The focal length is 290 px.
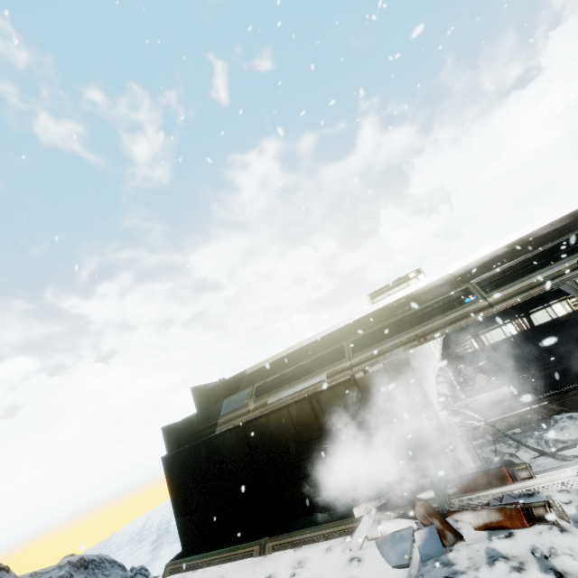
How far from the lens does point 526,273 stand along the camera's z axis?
12.0 meters

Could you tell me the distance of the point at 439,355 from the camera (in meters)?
6.03

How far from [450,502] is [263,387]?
33.6 ft

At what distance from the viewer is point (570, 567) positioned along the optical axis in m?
3.46

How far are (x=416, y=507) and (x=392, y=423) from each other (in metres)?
1.67

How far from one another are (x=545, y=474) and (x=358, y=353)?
4.14 metres

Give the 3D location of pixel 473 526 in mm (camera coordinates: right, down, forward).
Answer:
(3013, 3868, 4715)

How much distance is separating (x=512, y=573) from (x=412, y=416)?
305 centimetres

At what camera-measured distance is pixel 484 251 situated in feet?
29.7

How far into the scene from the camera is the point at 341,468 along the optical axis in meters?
7.11

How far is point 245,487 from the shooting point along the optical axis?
8.20m

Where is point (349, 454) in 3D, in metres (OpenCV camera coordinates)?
(1.47, 4.06, 7.08)

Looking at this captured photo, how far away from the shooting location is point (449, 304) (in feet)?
40.5

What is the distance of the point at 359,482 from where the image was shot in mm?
6891

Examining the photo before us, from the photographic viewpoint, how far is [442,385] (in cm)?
618

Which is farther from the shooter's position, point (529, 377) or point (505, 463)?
point (529, 377)

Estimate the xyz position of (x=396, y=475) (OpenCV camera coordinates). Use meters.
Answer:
(2.47, 4.27, 6.62)

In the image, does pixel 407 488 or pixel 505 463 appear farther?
pixel 407 488

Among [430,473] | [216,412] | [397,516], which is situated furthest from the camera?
[216,412]

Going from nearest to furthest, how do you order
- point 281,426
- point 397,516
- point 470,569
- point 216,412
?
1. point 470,569
2. point 397,516
3. point 281,426
4. point 216,412

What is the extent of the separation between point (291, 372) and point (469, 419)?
735 cm

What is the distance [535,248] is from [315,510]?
29.3 ft

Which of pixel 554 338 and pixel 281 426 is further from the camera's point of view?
pixel 554 338
